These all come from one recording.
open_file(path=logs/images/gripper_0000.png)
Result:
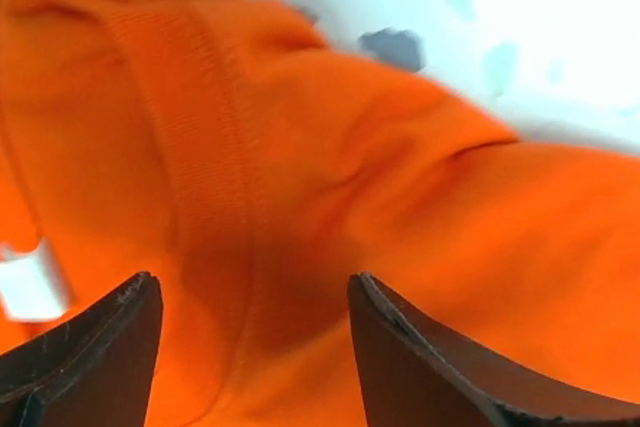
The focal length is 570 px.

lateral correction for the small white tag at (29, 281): left
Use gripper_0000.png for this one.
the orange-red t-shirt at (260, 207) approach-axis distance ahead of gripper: 2.0 cm
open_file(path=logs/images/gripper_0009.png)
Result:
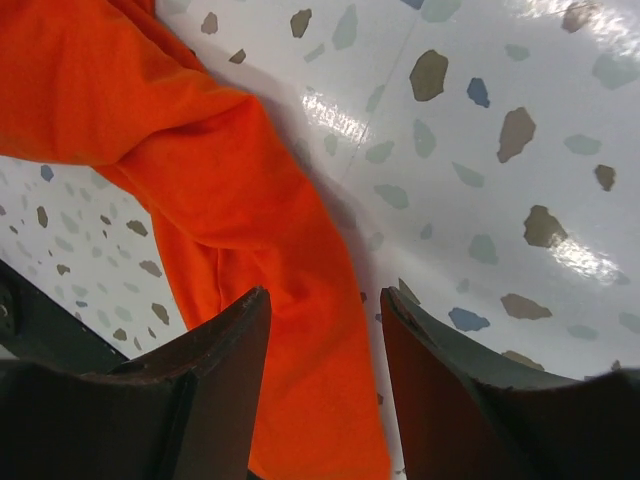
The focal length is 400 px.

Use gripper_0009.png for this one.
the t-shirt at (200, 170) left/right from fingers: left by 5.6 cm
